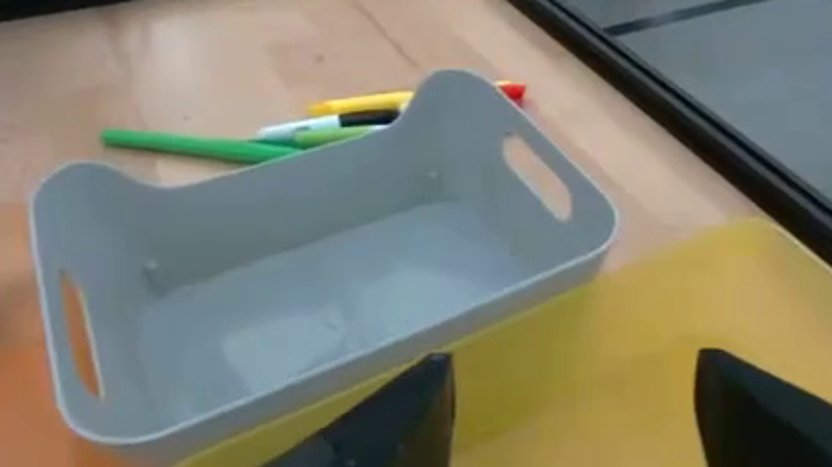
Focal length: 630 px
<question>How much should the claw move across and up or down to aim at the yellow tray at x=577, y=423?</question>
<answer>Right by 18mm and down by 101mm</answer>
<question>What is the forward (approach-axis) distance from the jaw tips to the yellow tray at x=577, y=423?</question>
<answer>Approximately 134mm</answer>
